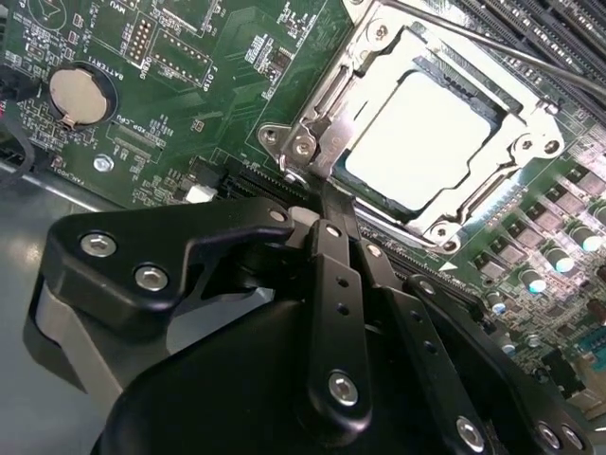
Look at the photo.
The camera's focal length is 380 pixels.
### Depth to pixel (477, 328), please. Report lengths in metres. A rough figure will do. Answer in a sentence.
It's about 0.11 m away.

### Camera-wise, pixel (257, 118) or pixel (94, 240), which is closer? Answer in a sentence.
Pixel (94, 240) is closer to the camera.

### What's the distance between pixel (347, 135) and pixel (257, 118) (metres)? A rough figure will do. Answer in a sentence.
That's roughly 0.04 m.

### Could you work out the distance between pixel (502, 57) and pixel (94, 240) (metres)? A rough figure will do. Tell me briefly.
approx 0.14 m

### depth of pixel (172, 139)
Report lengths in metres. A rough figure will do. Tell me briefly.
Estimated at 0.15 m.

### In three-dimensional space, how far apart are pixel (107, 276) and pixel (172, 139) (metres)? A rough figure will do. Tell me briefly.
Roughly 0.09 m.

